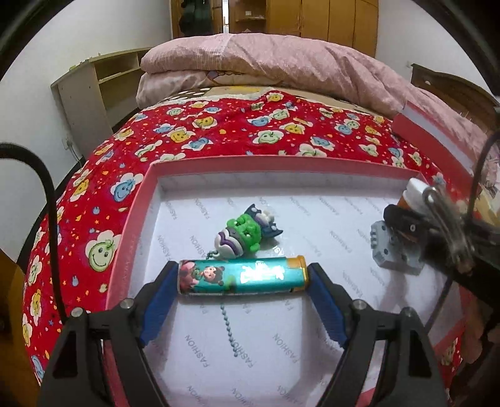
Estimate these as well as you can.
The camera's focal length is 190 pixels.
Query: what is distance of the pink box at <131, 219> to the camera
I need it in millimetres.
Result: It's about 111 mm away.
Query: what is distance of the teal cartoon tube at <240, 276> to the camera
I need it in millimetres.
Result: It's about 105 mm away.
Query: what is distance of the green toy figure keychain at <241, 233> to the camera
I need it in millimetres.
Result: It's about 116 mm away.
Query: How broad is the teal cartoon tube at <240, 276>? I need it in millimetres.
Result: My estimate is 21 mm.
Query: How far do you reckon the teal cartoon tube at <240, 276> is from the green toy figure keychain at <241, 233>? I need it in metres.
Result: About 0.026 m.
